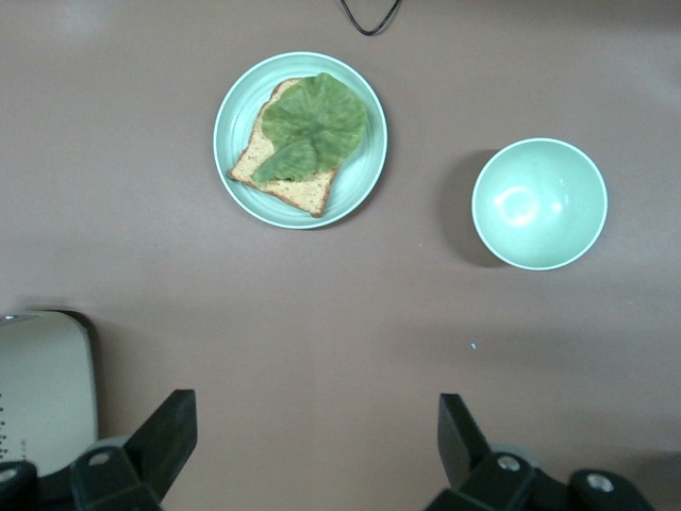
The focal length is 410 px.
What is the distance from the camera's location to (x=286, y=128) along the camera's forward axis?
0.461 m

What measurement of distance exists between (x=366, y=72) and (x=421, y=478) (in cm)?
48.7

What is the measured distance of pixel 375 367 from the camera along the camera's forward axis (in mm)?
494

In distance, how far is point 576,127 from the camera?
1.525 ft

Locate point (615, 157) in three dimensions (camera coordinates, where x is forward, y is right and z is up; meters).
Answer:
(0.462, 0.307, 0.117)

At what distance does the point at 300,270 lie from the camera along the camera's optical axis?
1.632ft

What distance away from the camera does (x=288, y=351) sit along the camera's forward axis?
0.502 metres

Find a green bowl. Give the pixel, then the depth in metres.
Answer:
(541, 201), 0.458 metres

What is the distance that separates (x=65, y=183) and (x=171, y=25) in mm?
238

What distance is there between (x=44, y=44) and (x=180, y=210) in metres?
0.270

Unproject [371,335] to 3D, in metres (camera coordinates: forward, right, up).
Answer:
(0.493, 0.033, -0.090)

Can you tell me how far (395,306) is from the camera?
19.28 inches

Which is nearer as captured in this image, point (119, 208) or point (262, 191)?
point (262, 191)

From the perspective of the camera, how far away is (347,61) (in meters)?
0.483

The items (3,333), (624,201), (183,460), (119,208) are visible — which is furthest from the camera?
(119,208)

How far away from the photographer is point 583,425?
0.476 metres

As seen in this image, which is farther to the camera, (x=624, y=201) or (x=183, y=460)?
(x=624, y=201)

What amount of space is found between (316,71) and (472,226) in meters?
0.253

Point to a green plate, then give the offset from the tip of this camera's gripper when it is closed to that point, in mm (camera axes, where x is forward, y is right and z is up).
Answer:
(239,121), offset (320, -112, 225)
